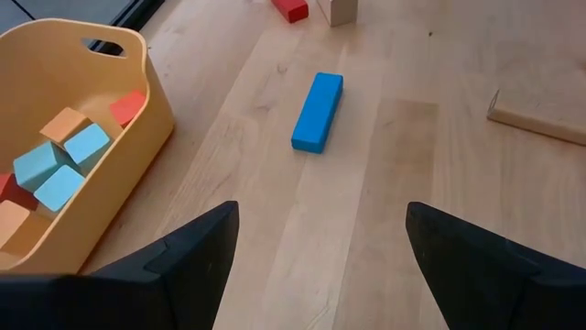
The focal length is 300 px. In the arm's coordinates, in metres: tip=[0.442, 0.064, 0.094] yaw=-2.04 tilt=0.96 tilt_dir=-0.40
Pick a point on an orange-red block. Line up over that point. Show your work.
Orange-red block: at (124, 108)
Going straight down, the gripper lands at: (327, 284)
Gap right in the image ≈ -0.160 m
Gap up in the image ≈ 0.135 m
Image right, in the arm's axes = (cos(yaw), sin(yaw)) = (cos(-2.04), sin(-2.04)) = (-0.452, -0.892)
Image up, in the arm's axes = (-sin(yaw), cos(yaw)) = (0.892, -0.452)
Move = gap right × image right + gap up × image up = -0.160 × (-0.452, -0.892) + 0.135 × (0.892, -0.452) = (0.193, 0.082) m
New position = tip + move = (0.442, 0.064) + (0.193, 0.082) = (0.635, 0.146) m
Distance to move = √(0.193² + 0.082²) = 0.210 m
Lined up before the move (within 0.02 m)? 0.210 ≥ 0.02, so no
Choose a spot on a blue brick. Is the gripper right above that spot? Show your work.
Blue brick: at (316, 117)
Going straight down, the gripper lands at: (327, 284)
Gap right in the image ≈ -0.001 m
Gap up in the image ≈ 0.124 m
Image right, in the arm's axes = (cos(yaw), sin(yaw)) = (cos(-2.04), sin(-2.04)) = (-0.452, -0.892)
Image up, in the arm's axes = (-sin(yaw), cos(yaw)) = (0.892, -0.452)
Move = gap right × image right + gap up × image up = -0.001 × (-0.452, -0.892) + 0.124 × (0.892, -0.452) = (0.111, -0.055) m
New position = tip + move = (0.442, 0.064) + (0.111, -0.055) = (0.553, 0.009) m
Distance to move = √(0.111² + (-0.055)²) = 0.124 m
Lined up (within 0.02 m)? 0.124 ≥ 0.02, so no
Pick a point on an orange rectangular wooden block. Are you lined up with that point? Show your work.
Orange rectangular wooden block: at (70, 122)
Going straight down, the gripper lands at: (327, 284)
Gap right in the image ≈ -0.206 m
Gap up in the image ≈ 0.125 m
Image right, in the arm's axes = (cos(yaw), sin(yaw)) = (cos(-2.04), sin(-2.04)) = (-0.452, -0.892)
Image up, in the arm's axes = (-sin(yaw), cos(yaw)) = (0.892, -0.452)
Move = gap right × image right + gap up × image up = -0.206 × (-0.452, -0.892) + 0.125 × (0.892, -0.452) = (0.205, 0.127) m
New position = tip + move = (0.442, 0.064) + (0.205, 0.127) = (0.647, 0.191) m
Distance to move = √(0.205² + 0.127²) = 0.241 m
Lined up (within 0.02 m)? 0.241 ≥ 0.02, so no
